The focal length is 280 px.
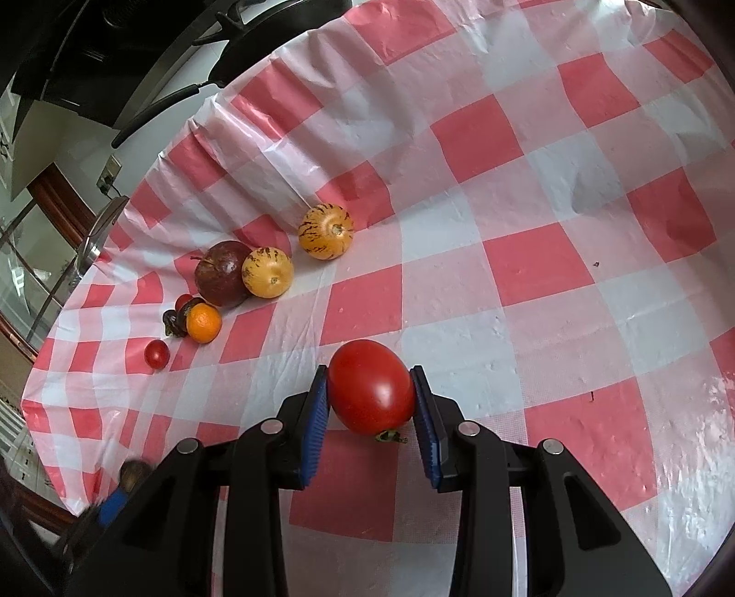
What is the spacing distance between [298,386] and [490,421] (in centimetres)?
11.3

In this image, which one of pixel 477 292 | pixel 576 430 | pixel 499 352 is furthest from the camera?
pixel 477 292

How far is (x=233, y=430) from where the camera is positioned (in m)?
0.17

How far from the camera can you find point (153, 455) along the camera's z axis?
19.0 centimetres

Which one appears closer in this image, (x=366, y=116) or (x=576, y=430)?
(x=576, y=430)

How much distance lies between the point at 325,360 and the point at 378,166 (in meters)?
0.15

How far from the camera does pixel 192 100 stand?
0.52m

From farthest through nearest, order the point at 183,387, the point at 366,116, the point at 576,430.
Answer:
the point at 183,387
the point at 366,116
the point at 576,430

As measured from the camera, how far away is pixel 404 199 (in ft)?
0.71

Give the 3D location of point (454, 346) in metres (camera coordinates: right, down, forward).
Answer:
(0.043, 0.020, 0.137)

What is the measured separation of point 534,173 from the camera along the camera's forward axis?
0.16 metres

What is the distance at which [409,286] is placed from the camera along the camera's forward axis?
0.18 m

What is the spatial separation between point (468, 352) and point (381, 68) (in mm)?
186

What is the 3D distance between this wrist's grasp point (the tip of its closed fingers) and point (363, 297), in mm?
74

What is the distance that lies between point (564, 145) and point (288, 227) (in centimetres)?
24.8

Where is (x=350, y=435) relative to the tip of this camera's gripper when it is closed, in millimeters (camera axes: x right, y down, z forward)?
(-11, 29, 2)

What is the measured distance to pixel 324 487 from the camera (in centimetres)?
11.8

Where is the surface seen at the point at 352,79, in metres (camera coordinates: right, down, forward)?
(-0.012, -0.155, 0.149)

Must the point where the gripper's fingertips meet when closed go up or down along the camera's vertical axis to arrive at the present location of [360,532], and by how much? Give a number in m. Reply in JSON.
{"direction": "down", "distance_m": 0.064}

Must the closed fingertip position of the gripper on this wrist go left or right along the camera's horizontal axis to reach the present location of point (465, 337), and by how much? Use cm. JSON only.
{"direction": "right", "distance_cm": 4.7}

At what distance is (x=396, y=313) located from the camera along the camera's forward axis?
16.8 centimetres

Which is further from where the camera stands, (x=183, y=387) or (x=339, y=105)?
(x=183, y=387)

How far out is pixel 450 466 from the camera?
0.205ft

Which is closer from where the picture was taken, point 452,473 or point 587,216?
point 452,473

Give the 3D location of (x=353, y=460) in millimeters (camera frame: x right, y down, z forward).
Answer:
(-8, 75, 122)

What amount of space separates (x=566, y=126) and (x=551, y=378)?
168 millimetres

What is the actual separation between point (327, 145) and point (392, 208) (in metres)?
0.07
